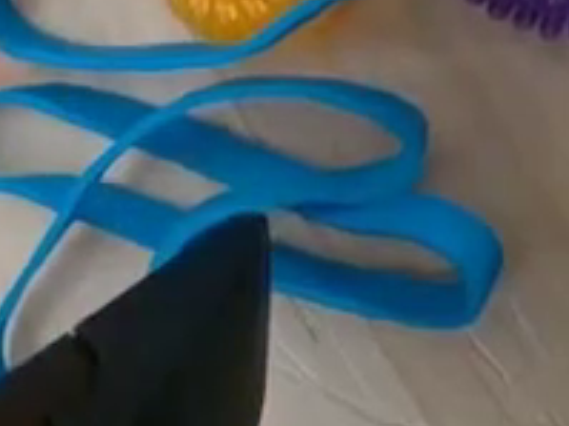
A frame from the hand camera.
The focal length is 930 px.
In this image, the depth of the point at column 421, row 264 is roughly 113 millimeters.
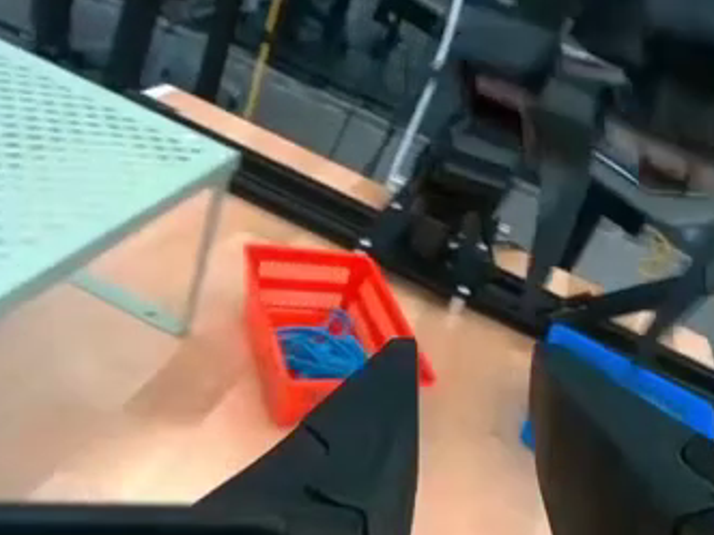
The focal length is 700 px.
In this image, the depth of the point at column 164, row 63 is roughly 2935 millimeters.
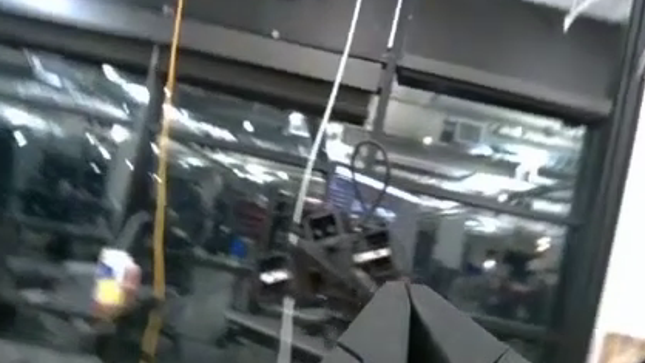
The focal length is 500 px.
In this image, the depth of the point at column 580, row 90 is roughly 2638 millimeters.
